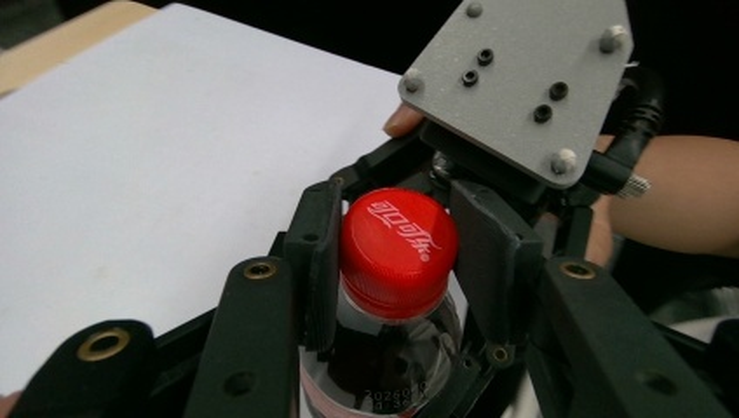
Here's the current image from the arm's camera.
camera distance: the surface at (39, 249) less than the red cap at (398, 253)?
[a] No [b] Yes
a

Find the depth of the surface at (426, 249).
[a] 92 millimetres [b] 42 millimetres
a

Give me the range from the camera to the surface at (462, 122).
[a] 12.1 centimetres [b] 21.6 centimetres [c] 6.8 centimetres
a

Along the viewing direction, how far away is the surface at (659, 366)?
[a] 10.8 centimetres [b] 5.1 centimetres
b

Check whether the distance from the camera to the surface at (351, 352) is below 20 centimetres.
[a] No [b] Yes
b

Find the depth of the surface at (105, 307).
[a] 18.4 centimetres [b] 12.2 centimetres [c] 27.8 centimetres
c

